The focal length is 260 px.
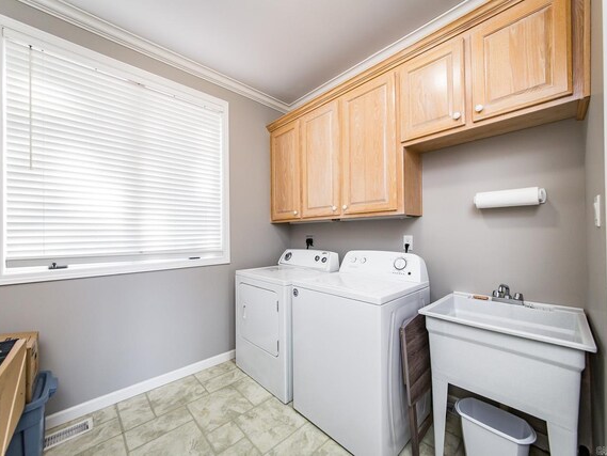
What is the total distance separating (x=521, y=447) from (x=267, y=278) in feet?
5.40

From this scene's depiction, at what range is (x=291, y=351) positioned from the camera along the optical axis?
1896 mm

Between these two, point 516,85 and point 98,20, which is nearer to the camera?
point 516,85

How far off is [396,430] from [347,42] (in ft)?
8.77

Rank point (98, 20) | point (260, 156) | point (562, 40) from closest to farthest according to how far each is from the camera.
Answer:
1. point (562, 40)
2. point (98, 20)
3. point (260, 156)

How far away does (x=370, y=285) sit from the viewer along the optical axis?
161 cm

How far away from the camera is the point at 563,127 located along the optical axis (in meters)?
1.41

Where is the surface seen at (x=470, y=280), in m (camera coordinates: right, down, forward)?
(1.13, 0.35, 1.72)

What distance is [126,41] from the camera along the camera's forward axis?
76.9 inches

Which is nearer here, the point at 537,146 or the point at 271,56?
the point at 537,146

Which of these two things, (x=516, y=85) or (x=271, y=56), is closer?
(x=516, y=85)

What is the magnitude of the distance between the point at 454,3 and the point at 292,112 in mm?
1424

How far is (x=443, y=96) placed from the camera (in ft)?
5.05

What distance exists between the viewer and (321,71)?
2.39 m

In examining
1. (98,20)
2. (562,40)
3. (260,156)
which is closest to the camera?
(562,40)

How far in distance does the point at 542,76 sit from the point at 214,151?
93.5 inches

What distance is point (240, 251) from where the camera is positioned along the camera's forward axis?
2.65 metres

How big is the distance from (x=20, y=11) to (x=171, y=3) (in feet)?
2.98

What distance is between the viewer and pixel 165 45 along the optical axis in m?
2.07

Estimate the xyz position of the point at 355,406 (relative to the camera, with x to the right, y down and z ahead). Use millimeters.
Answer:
(293, 996, 1425)

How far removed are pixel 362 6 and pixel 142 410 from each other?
318 cm

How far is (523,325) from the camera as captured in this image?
1451 mm

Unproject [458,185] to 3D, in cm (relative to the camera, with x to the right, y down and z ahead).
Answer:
(108, -30, 179)
